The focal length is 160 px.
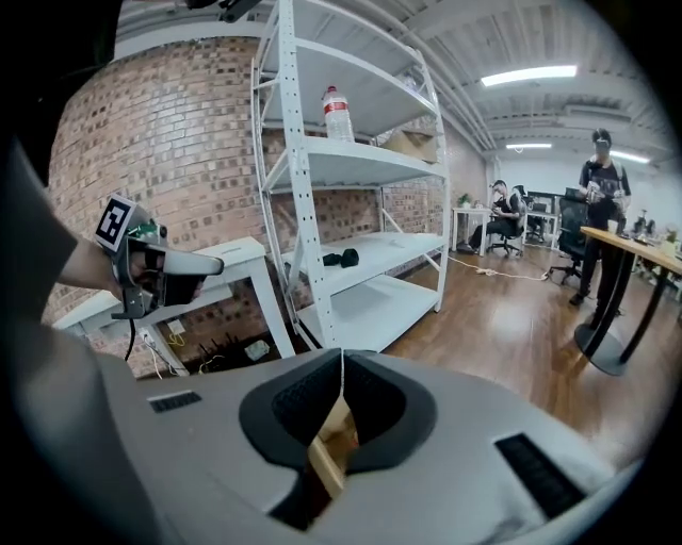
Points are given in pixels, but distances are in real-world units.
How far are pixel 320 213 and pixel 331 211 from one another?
9.7 cm

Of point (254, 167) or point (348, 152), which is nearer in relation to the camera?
point (348, 152)

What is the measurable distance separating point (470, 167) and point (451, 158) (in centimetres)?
130.2

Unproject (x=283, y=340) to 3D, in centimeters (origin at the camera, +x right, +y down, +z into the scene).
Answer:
(-20.1, 24.6, 50.7)

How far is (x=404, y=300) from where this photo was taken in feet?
3.52

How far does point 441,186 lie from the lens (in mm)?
2013

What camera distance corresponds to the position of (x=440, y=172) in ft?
2.49

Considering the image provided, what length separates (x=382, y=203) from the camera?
4.381 ft

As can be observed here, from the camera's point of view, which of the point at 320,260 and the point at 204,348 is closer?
the point at 320,260

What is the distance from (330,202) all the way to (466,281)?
162.8 centimetres

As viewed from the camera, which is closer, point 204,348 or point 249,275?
point 249,275

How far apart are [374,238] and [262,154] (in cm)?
87.1

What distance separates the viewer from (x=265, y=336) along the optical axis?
103.5 centimetres

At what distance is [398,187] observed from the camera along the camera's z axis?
4.873 feet

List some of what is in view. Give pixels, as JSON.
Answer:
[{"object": "clear shelf bottle", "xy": [338, 115]}]

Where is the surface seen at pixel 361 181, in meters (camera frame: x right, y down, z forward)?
(0.137, -0.619, 1.056)

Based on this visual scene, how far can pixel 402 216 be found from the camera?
159.6 centimetres

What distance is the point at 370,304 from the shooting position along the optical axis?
1.08m
